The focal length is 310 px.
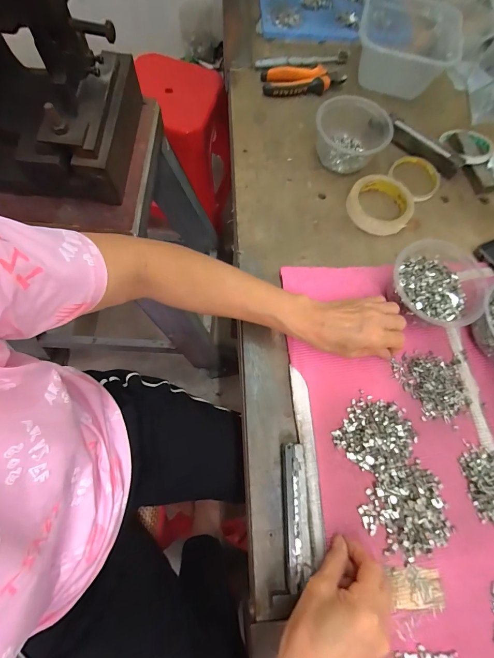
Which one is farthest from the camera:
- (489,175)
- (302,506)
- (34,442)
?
(489,175)

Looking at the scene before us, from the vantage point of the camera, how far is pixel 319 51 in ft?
1.928

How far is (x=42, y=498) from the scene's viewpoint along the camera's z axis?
0.864 feet

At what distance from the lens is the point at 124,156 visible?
20.60 inches

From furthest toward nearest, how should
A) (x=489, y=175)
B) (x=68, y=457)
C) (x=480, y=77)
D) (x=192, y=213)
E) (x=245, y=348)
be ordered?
(x=192, y=213), (x=480, y=77), (x=489, y=175), (x=245, y=348), (x=68, y=457)

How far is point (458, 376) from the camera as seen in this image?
0.395 metres

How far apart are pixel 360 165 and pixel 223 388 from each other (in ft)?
2.641

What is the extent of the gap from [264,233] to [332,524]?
382mm

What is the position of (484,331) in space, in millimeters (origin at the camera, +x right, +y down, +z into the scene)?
(298, 4, 388)

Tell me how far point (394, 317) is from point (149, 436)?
0.426 meters

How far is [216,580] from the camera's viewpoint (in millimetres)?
606

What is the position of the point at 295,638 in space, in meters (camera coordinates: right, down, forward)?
(0.039, 0.249, 0.248)

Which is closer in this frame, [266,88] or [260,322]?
[260,322]

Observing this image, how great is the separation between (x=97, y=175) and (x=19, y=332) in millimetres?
298

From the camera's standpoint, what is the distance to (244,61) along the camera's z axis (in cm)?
56.4

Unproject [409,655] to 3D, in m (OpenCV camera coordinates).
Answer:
(0.159, 0.320, 0.302)

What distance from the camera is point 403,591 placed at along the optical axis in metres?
0.322

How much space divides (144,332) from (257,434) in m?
0.787

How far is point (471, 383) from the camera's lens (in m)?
0.399

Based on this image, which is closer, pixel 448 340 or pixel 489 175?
pixel 448 340

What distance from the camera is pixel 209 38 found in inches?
48.07

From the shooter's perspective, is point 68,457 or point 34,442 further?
point 68,457

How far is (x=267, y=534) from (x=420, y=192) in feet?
1.778
